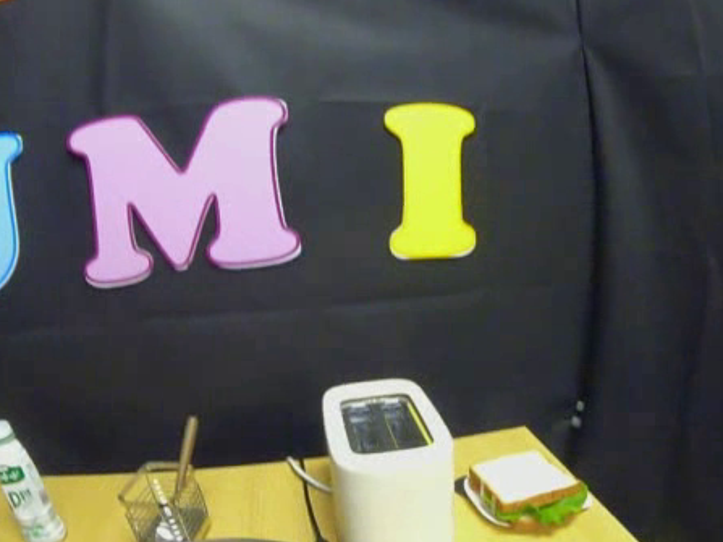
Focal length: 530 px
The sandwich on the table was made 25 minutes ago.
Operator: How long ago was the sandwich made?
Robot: 25 minutes ago
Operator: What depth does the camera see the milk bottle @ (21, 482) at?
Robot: 50.5 cm
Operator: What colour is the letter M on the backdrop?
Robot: It's light purple-pink with a darker magenta edge.
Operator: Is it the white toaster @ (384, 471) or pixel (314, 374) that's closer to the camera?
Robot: The white toaster @ (384, 471)
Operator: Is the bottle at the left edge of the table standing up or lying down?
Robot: It's standing upright, though it looks tilted in the view.
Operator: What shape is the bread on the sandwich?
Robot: It's roughly square, like a regular slice of sandwich bread.
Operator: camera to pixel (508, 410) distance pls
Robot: 99.7 cm
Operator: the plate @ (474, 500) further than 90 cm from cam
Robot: No
